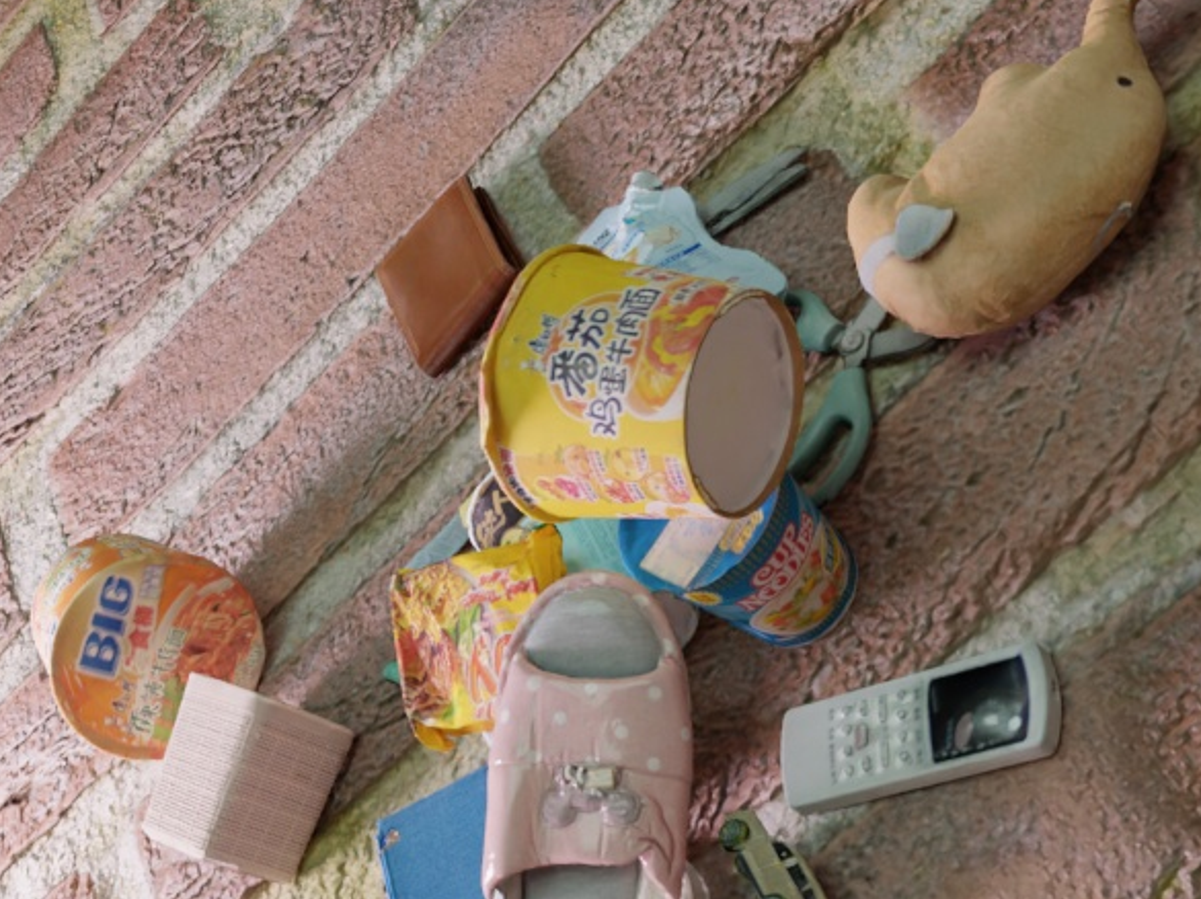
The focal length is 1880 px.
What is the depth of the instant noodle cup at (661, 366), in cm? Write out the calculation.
Opposite edges: (479, 382), (804, 382)
Physical span parallel to the image plane ≈ 15.7 cm
Apparent span = 804 - 479 = 325 px
Distance from the camera = focal length · physical span / apparent span = 1880 · 15.7 / 325 = 90.8 cm
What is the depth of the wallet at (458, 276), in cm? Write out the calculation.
Opposite edges: (502, 218), (399, 331)
Physical span parallel to the image plane ≈ 10.7 cm
Apparent span = √((502 - 399)² + (331 - 218)²) = 153 px
Distance from the camera = focal length · physical span / apparent span = 1880 · 10.7 / 153 = 131.5 cm
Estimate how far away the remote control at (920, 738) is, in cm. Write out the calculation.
Opposite edges: (779, 761), (1058, 693)
Physical span parallel to the image plane ≈ 14.4 cm
Apparent span = √((1058 - 779)² + (761 - 693)²) = 287 px
Distance from the camera = focal length · physical span / apparent span = 1880 · 14.4 / 287 = 94.3 cm
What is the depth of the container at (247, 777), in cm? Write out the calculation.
Opposite edges: (273, 698), (218, 863)
Physical span parallel to the image plane ≈ 11.3 cm
Apparent span = √((273 - 218)² + (863 - 698)²) = 174 px
Distance from the camera = focal length · physical span / apparent span = 1880 · 11.3 / 174 = 122.1 cm
